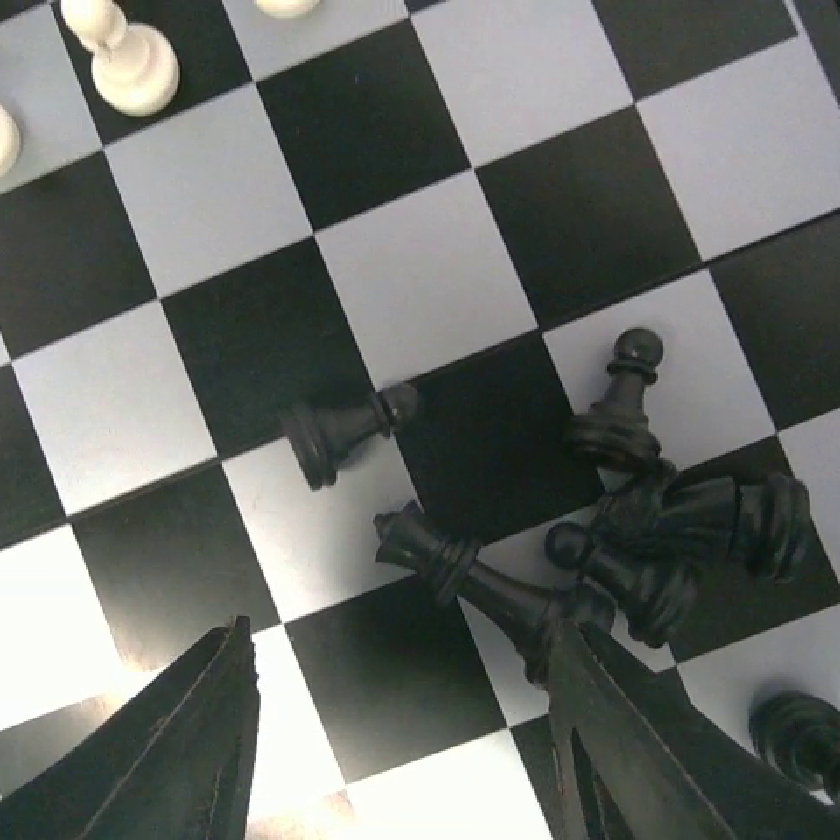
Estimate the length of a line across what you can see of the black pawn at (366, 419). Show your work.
True size ≈ 2.4 cm
Edges: (294, 454), (419, 394)
Size in the image = √((419 - 294)² + (454 - 394)²) = 139 px
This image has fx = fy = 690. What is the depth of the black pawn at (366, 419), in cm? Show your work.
Distance = focal length × true size / size in the image = 690 × 2.4 / 139 = 11.9 cm
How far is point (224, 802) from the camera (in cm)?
8.1
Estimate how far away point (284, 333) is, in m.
0.126
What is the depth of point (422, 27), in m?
0.126
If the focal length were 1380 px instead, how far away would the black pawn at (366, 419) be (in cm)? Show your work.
Distance = focal length × true size / size in the image = 1380 × 2.4 / 139 = 23.8 cm
